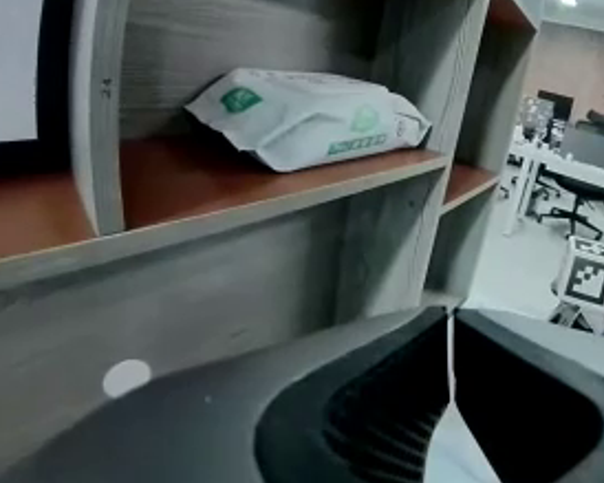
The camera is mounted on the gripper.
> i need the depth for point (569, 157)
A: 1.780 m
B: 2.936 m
A: 1.780 m
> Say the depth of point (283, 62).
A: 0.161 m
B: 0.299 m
B: 0.299 m
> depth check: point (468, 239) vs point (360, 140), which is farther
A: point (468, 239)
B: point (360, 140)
A: point (468, 239)
